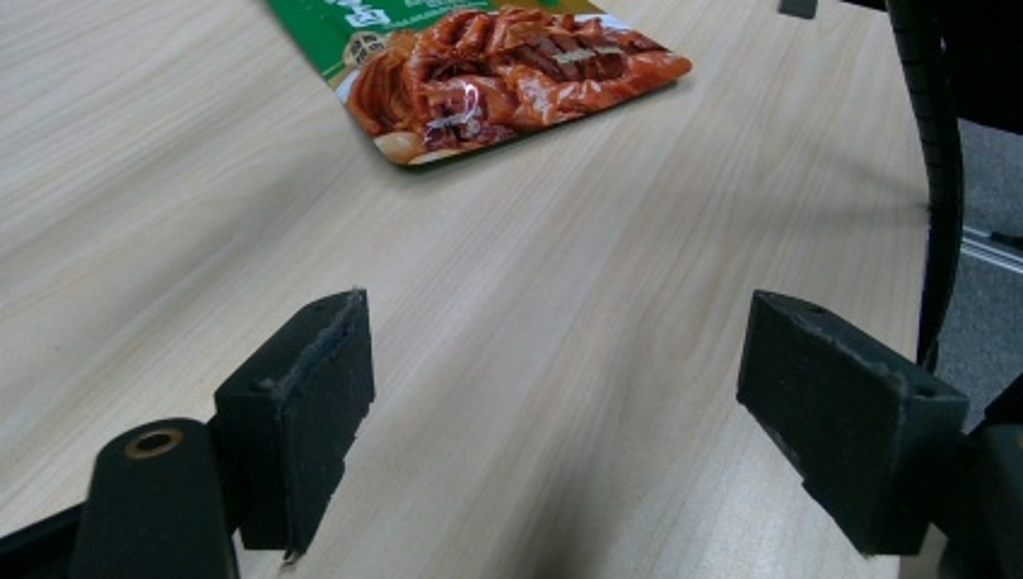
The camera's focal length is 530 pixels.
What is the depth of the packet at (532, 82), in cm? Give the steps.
Physical size ≈ 16.2 cm
Endpoints: (329, 82), (667, 82)
Size in the image = 667 - 329 = 338 px
Distance from the camera = focal length × physical size / size in the image = 530 × 16.2 / 338 = 25.4 cm
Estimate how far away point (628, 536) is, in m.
0.14
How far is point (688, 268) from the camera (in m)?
0.19
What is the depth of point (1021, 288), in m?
1.02
